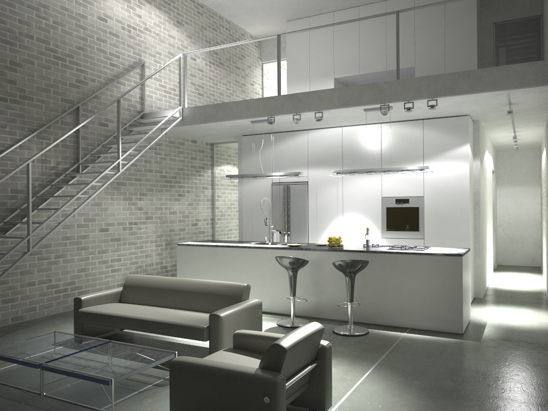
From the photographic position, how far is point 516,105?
22.3 ft

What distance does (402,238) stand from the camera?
7.96 m

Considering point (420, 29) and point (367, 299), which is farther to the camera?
point (420, 29)

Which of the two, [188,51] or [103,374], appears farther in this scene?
[188,51]

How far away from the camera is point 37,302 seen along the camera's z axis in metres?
6.79

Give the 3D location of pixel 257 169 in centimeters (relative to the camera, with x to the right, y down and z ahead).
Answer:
(-32, -71, 928)

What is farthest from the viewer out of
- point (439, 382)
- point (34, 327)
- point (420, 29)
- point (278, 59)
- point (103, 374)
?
point (420, 29)

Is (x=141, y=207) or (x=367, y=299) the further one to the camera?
(x=141, y=207)

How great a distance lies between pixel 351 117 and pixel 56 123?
14.9 feet

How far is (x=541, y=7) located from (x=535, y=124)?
2.83 meters

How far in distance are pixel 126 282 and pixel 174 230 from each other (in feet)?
11.2

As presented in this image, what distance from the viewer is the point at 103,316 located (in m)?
5.25

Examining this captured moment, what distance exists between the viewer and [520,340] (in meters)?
5.51

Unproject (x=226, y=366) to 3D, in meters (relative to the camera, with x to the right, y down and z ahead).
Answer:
(-0.31, 1.04, 3.06)

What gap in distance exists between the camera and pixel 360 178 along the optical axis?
27.2ft

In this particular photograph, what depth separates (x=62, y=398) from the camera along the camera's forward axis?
153 inches

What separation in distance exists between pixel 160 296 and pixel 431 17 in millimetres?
7902

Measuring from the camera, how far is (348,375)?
441 centimetres

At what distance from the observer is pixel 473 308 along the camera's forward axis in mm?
7214

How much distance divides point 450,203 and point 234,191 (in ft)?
15.0

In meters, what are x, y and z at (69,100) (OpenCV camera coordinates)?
(-3.14, -1.62, 7.30)

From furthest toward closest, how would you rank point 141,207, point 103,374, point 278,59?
point 141,207 → point 278,59 → point 103,374

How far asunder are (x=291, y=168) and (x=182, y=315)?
447 cm
